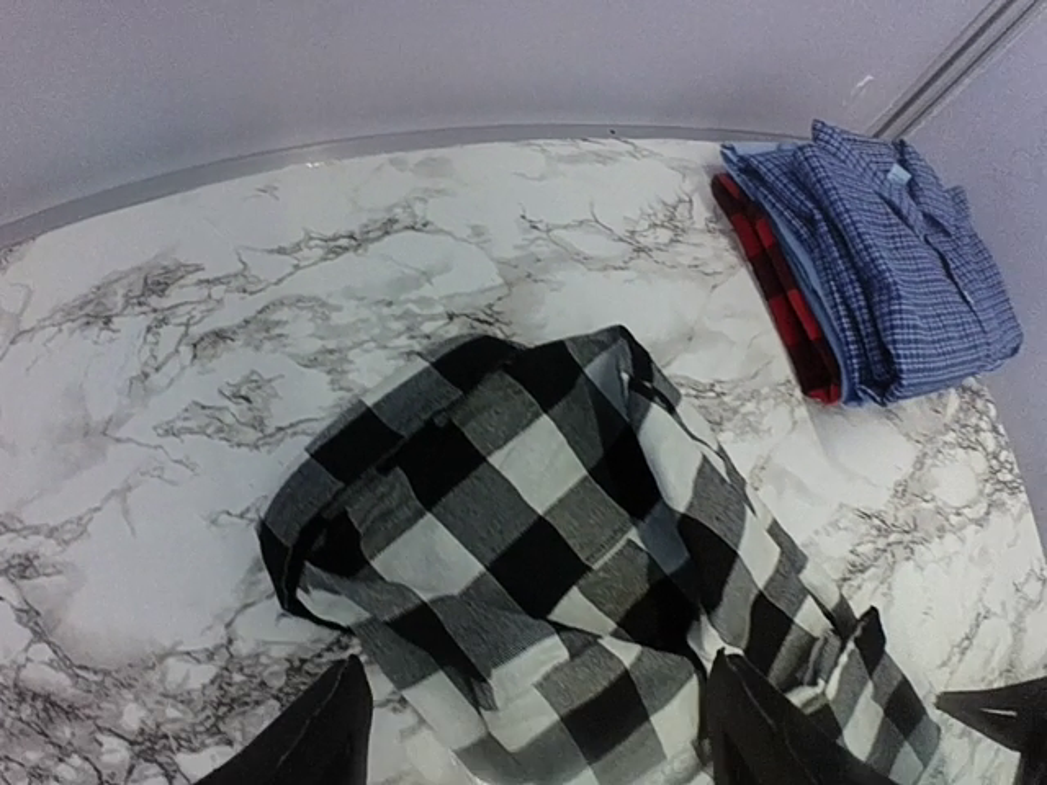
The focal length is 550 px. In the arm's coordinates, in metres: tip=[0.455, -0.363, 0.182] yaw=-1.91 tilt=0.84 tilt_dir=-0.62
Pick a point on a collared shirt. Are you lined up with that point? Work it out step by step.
Collared shirt: pixel (918, 303)
Going straight down, the gripper lands at: (445, 645)
Offset right in the image: about 0.296 m
Offset up in the image: about 0.186 m
Image right, in the arm's axes = (cos(yaw), sin(yaw)) = (cos(-1.91), sin(-1.91)) = (-0.333, -0.943)
Image up, in the arm's axes = (-sin(yaw), cos(yaw)) = (0.943, -0.333)
Move = offset right * image right + offset up * image up = 0.296 * (-0.333, -0.943) + 0.186 * (0.943, -0.333) = (0.077, -0.341) m
Target = tip + move = (0.455, -0.363) + (0.077, -0.341) = (0.532, -0.704) m
Distance to move = sqrt(0.077^2 + (-0.341)^2) = 0.350 m
Lined up (within 0.02 m)? 0.350 >= 0.02, so no
